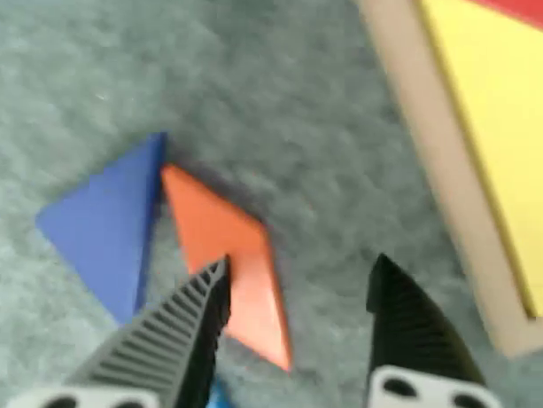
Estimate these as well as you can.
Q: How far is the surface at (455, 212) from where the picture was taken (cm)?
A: Approx. 11.5 centimeters
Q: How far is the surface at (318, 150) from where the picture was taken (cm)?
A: Approx. 11.4 centimeters
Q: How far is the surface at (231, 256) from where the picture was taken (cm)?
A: Approx. 12.0 centimeters
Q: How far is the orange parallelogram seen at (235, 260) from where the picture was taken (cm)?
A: Approx. 12.1 centimeters
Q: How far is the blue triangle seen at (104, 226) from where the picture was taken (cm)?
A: Approx. 11.6 centimeters
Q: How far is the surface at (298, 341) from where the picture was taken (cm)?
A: Approx. 13.1 centimeters
